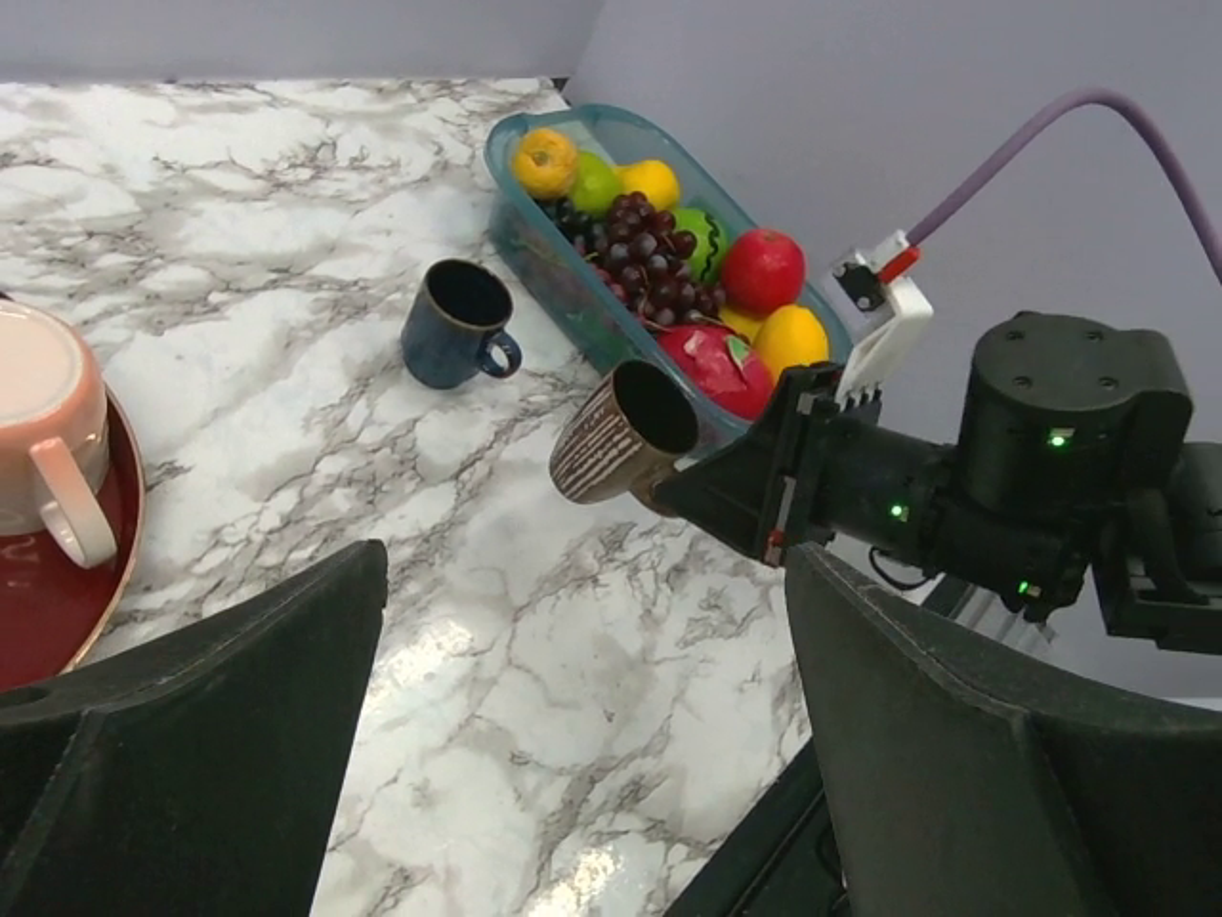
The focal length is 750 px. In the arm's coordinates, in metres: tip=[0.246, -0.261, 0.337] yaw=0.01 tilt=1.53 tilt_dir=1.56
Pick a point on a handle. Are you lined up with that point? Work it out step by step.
Handle: pixel (73, 520)
Going straight down, the gripper lands at: (314, 846)
Offset right in the picture: about -0.146 m
Offset up in the picture: about 0.114 m
Picture right, in the arm's axes = (cos(yaw), sin(yaw)) = (cos(0.01), sin(0.01)) = (1.000, 0.010)
Picture up, in the arm's axes = (-sin(yaw), cos(yaw)) = (-0.010, 1.000)
Move = offset right * picture right + offset up * picture up = -0.146 * (1.000, 0.010) + 0.114 * (-0.010, 1.000) = (-0.147, 0.113) m
Goal = tip + move = (0.246, -0.261) + (-0.147, 0.113) = (0.099, -0.148) m
Length of the move = sqrt((-0.147)^2 + 0.113^2) = 0.185 m
Lined up (within 0.02 m)? 0.185 >= 0.02, so no
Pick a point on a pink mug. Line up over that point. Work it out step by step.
Pink mug: pixel (52, 390)
Going straight down, the gripper lands at: (314, 846)
Offset right in the picture: about -0.169 m
Offset up in the picture: about 0.158 m
Picture right, in the arm's axes = (cos(yaw), sin(yaw)) = (cos(0.01), sin(0.01)) = (1.000, 0.010)
Picture up, in the arm's axes = (-sin(yaw), cos(yaw)) = (-0.010, 1.000)
Move = offset right * picture right + offset up * picture up = -0.169 * (1.000, 0.010) + 0.158 * (-0.010, 1.000) = (-0.171, 0.156) m
Goal = tip + move = (0.246, -0.261) + (-0.171, 0.156) = (0.075, -0.105) m
Length of the move = sqrt((-0.171)^2 + 0.156^2) = 0.231 m
Lined up before moving (within 0.02 m)? 0.231 >= 0.02, so no
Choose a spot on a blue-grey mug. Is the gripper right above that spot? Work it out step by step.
Blue-grey mug: pixel (455, 339)
Going straight down, the gripper lands at: (314, 846)
Offset right in the picture: about 0.010 m
Offset up in the picture: about 0.302 m
Picture right, in the arm's axes = (cos(yaw), sin(yaw)) = (cos(0.01), sin(0.01)) = (1.000, 0.010)
Picture up, in the arm's axes = (-sin(yaw), cos(yaw)) = (-0.010, 1.000)
Move = offset right * picture right + offset up * picture up = 0.010 * (1.000, 0.010) + 0.302 * (-0.010, 1.000) = (0.007, 0.302) m
Goal = tip + move = (0.246, -0.261) + (0.007, 0.302) = (0.253, 0.041) m
Length of the move = sqrt(0.007^2 + 0.302^2) = 0.302 m
Lined up (within 0.02 m)? 0.302 >= 0.02, so no
